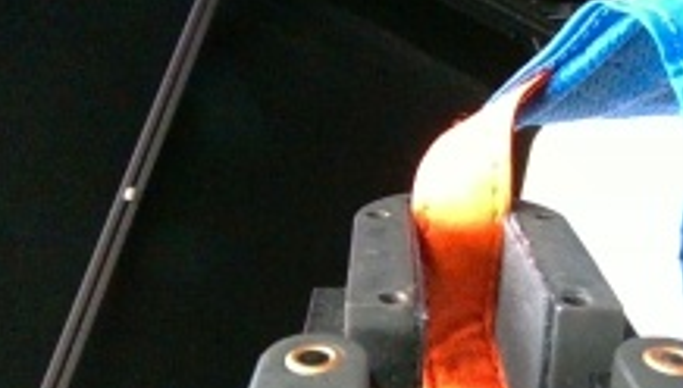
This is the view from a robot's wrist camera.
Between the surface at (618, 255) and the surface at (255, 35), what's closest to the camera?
the surface at (618, 255)

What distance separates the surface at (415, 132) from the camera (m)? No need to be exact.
1.6 m

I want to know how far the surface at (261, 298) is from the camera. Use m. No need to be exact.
1.3 m

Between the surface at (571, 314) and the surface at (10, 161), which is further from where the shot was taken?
the surface at (10, 161)

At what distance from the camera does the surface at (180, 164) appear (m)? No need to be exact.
1.3 m

